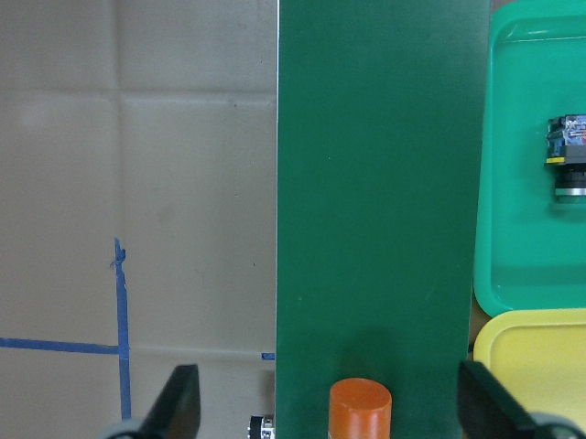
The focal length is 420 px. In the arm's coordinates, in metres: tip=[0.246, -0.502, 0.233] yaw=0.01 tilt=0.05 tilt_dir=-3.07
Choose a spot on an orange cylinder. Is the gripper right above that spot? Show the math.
Orange cylinder: pixel (361, 401)
Spot straight below the gripper: (322, 275)
Offset right in the picture: about 0.027 m
Offset up in the picture: about -0.091 m
Picture right, in the arm's axes = (cos(yaw), sin(yaw)) = (cos(0.01), sin(0.01)) = (1.000, 0.010)
Picture up, in the arm's axes = (-sin(yaw), cos(yaw)) = (-0.010, 1.000)
Move = offset right * picture right + offset up * picture up = 0.027 * (1.000, 0.010) + (-0.091) * (-0.010, 1.000) = (0.028, -0.091) m
Target = tip + move = (0.246, -0.502) + (0.028, -0.091) = (0.274, -0.593) m
Distance to move = sqrt(0.028^2 + (-0.091)^2) = 0.095 m
Lined up (within 0.02 m)? 0.095 >= 0.02, so no
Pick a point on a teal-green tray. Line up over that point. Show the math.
Teal-green tray: pixel (529, 264)
Spot straight below the gripper: (322, 275)
Offset right in the picture: about 0.187 m
Offset up in the picture: about -0.007 m (measured in the arm's xy plane; from this camera angle, the point appears above the landing spot)
Picture right, in the arm's axes = (cos(yaw), sin(yaw)) = (cos(0.01), sin(0.01)) = (1.000, 0.010)
Picture up, in the arm's axes = (-sin(yaw), cos(yaw)) = (-0.010, 1.000)
Move = offset right * picture right + offset up * picture up = 0.187 * (1.000, 0.010) + (-0.007) * (-0.010, 1.000) = (0.187, -0.005) m
Target = tip + move = (0.246, -0.502) + (0.187, -0.005) = (0.433, -0.507) m
Distance to move = sqrt(0.187^2 + (-0.005)^2) = 0.187 m
Lined up to begin with (within 0.02 m)? 0.187 >= 0.02, so no
